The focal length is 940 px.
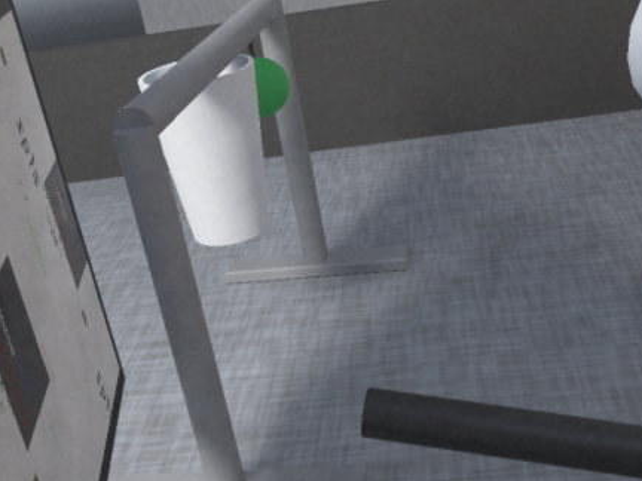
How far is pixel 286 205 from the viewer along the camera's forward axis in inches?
38.34

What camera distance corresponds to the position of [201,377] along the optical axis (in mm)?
509

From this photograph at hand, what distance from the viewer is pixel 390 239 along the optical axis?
853mm

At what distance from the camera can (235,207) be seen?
614 mm

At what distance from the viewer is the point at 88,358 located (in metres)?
0.432

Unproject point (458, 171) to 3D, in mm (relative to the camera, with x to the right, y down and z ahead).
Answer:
(144, -72, 980)

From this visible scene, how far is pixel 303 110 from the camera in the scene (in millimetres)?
1097

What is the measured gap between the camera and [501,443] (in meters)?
0.392

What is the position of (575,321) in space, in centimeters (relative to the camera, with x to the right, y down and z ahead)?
(18.3, 5.8, 67.1)

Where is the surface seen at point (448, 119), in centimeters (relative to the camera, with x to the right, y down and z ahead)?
(14.7, -14.1, 108.6)

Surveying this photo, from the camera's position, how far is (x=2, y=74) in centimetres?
38.3

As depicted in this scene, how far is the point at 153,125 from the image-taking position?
18.12 inches
